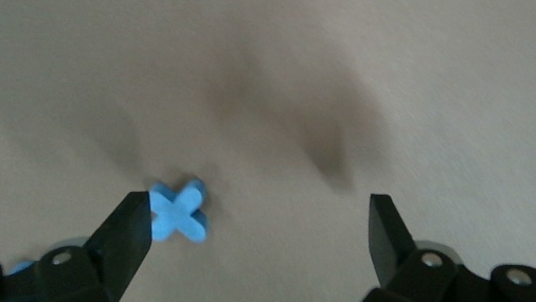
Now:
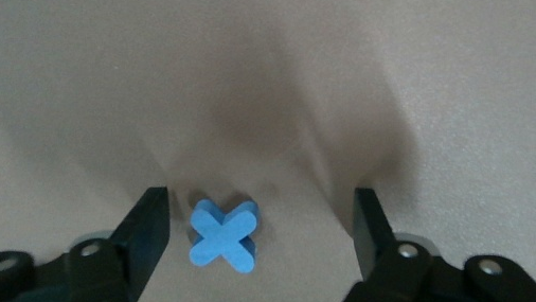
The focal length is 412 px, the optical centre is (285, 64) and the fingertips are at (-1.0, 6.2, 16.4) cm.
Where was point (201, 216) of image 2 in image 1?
[155, 197]
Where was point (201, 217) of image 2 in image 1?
[155, 198]
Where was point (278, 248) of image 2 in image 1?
[226, 217]
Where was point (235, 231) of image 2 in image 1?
[185, 207]
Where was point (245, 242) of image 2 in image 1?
[195, 215]
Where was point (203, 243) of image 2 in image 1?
[159, 220]
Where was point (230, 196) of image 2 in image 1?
[179, 177]
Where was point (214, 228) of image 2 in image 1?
[167, 206]
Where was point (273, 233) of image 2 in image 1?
[221, 205]
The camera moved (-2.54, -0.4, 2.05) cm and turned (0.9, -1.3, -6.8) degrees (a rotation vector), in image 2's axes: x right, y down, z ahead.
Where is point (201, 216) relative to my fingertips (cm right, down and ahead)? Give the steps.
Same point in image 1: (155, 197)
Lens distortion: small
Corrected for the turn = (155, 197) rotated by (-0.9, 1.3, 6.8) degrees = (149, 187)
Shift in x = 149 - 201 = -52 px
Pixels from centre = 149 - 285 = -136 px
Depth = (focal length · move right - pixels from centre · move ahead) / shift = (412 · (-2.54) - (-136) · 2.05) / (-52) = (-1046.48 - (-278.8)) / (-52) = -767.68 / (-52) = 14.8 cm
Right of the camera = (x - centre x) · depth / focal length = (201 - 285) · 14.8 / 412 = -3.0 cm
Down from the camera = (y - centre y) · depth / focal length = (216 - 64) · 14.8 / 412 = 5.5 cm
Offset = (right, down, depth) - fingertips = (-3.0, 5.5, 14.8) - (-1.0, 6.2, 16.4) = (-2.0, -0.7, -1.6) cm
If I closed now, would that point be between the fingertips? yes
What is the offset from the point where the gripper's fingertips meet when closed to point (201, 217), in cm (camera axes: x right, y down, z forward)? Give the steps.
Same point in image 1: (155, 198)
Lens distortion: small
Corrected for the turn = (155, 198) rotated by (-0.9, 1.3, 6.8) degrees = (149, 188)
Shift in x = 149 - 201 = -52 px
Pixels from centre = 149 - 285 = -136 px
Depth = (focal length · move right - pixels from centre · move ahead) / shift = (412 · (-2.54) - (-136) · 2.05) / (-52) = (-1046.48 - (-278.8)) / (-52) = -767.68 / (-52) = 14.8 cm
Right of the camera = (x - centre x) · depth / focal length = (201 - 285) · 14.8 / 412 = -3.0 cm
Down from the camera = (y - centre y) · depth / focal length = (217 - 64) · 14.8 / 412 = 5.5 cm
Offset = (right, down, depth) - fingertips = (-3.0, 5.5, 14.8) - (-1.0, 6.2, 16.4) = (-2.0, -0.7, -1.6) cm
If I closed now, would that point be between the fingertips? yes
